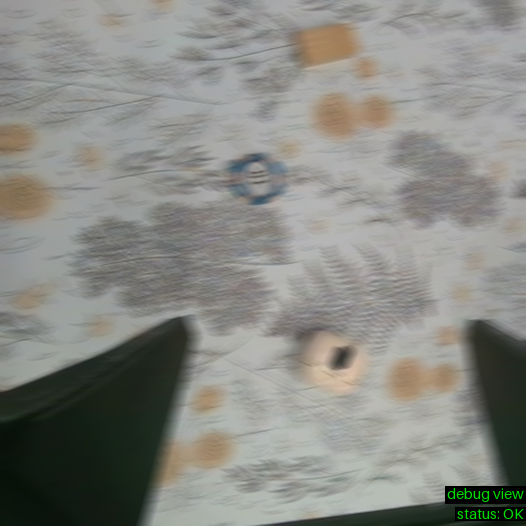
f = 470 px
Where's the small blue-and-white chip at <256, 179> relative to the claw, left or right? It's left for the small blue-and-white chip at <256, 179>.
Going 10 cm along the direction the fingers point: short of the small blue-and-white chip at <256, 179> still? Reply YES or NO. YES
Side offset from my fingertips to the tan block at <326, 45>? 0.5 cm to the left.
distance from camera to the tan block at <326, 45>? The tan block at <326, 45> sits about 38.8 cm away.
